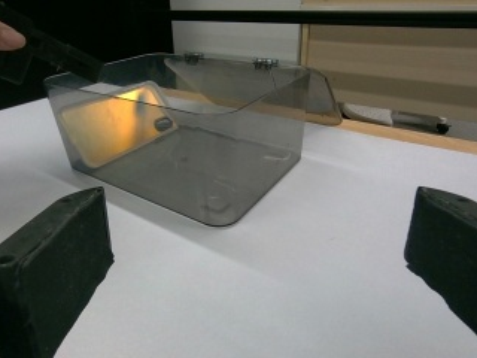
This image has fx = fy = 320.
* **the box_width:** 25.5 cm
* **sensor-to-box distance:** 23.5 cm
